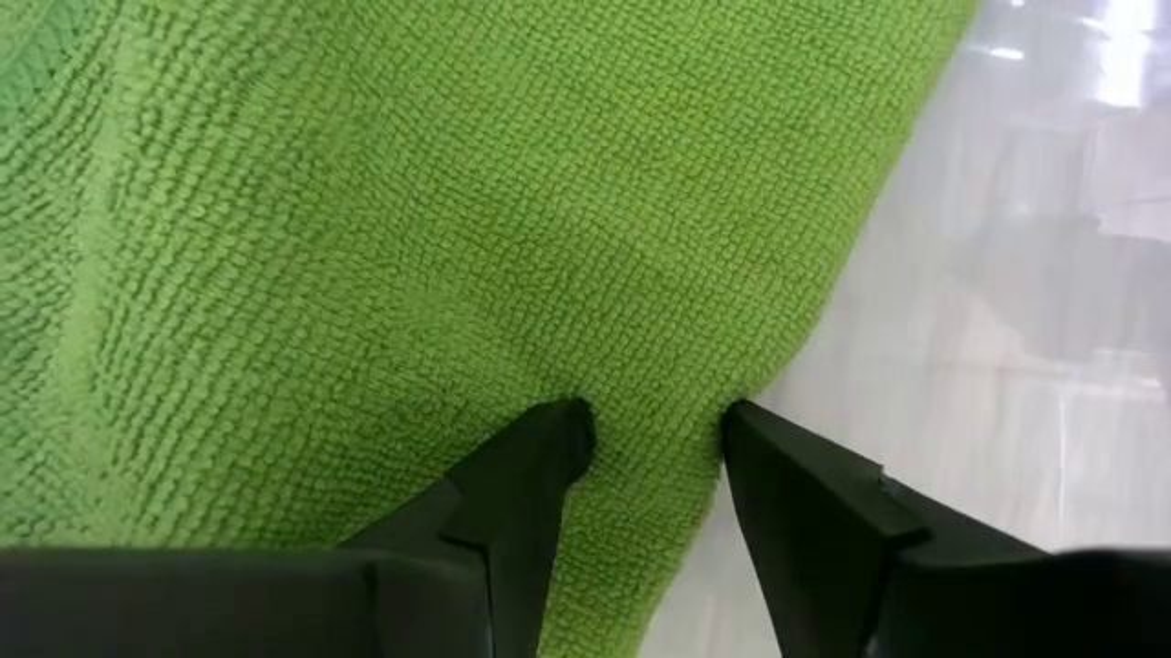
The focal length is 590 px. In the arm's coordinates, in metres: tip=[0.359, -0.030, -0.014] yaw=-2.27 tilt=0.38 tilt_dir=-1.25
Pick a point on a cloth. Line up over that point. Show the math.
Cloth: pixel (654, 430)
Where the gripper would land: (640, 435)
Gap right in the picture ≈ 0.002 m
Gap up in the picture ≈ 0.001 m
Picture right, in the arm's axes = (cos(yaw), sin(yaw)) = (cos(-2.27), sin(-2.27)) = (-0.644, -0.765)
Picture up, in the arm's axes = (-sin(yaw), cos(yaw)) = (0.765, -0.644)
Move = gap right × picture right + gap up × picture up = 0.002 × (-0.644, -0.765) + 0.001 × (0.765, -0.644) = (-0.001, -0.002) m
Goal = tip + move = (0.359, -0.030) + (-0.001, -0.002) = (0.358, -0.032) m
Distance to move = √((-0.001)² + (-0.002)²) = 0.002 m
Lined up before moving (within 0.02 m)? 0.002 < 0.02, so yes
